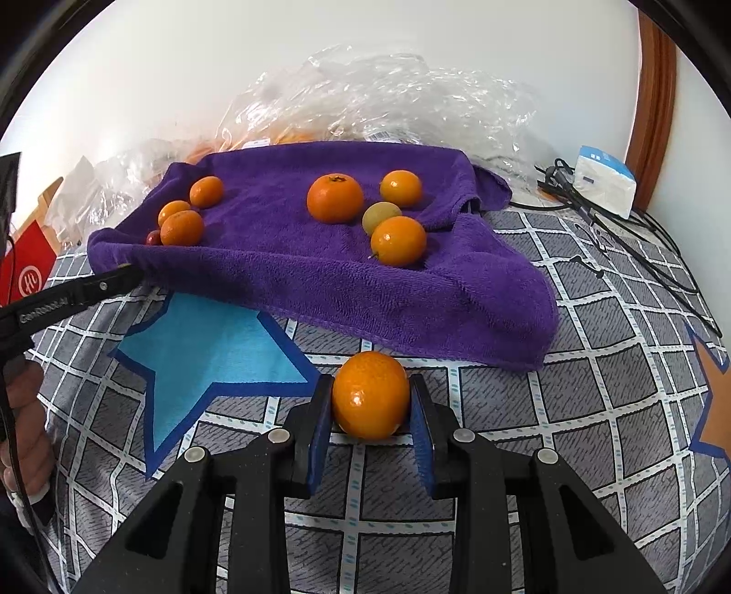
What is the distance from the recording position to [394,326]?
13.2 cm

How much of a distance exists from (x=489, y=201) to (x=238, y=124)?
36.6 cm

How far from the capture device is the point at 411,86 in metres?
0.277

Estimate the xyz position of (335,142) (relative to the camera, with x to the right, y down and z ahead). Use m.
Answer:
(-0.039, -0.183, 0.266)

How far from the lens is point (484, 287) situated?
11.3 cm

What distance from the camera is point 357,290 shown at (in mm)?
127

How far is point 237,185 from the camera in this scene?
283 millimetres

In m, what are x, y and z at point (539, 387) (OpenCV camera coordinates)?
(0.083, 0.038, 0.117)

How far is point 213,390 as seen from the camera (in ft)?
0.414

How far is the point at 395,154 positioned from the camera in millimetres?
256

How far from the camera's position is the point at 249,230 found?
0.693ft

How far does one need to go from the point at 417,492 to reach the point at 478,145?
0.375 m

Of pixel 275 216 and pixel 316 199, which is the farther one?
pixel 275 216

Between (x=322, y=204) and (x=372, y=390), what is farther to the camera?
(x=322, y=204)

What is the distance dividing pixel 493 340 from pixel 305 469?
0.319ft

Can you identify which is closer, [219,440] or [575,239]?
[219,440]

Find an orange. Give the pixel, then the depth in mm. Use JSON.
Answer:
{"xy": [371, 395], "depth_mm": 97}

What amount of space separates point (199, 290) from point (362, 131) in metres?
0.252
